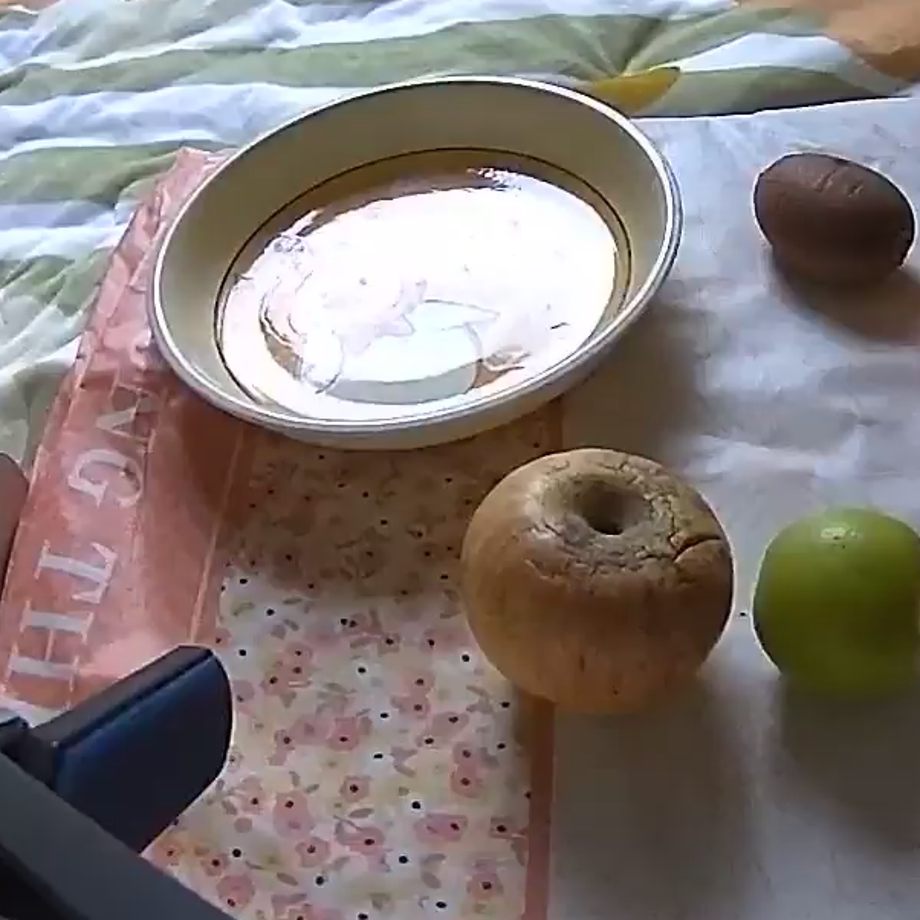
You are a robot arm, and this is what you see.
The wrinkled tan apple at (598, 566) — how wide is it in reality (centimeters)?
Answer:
Looks like 6.9 cm.
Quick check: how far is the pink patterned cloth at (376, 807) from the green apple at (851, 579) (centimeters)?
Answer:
I'd say 14.4 cm.
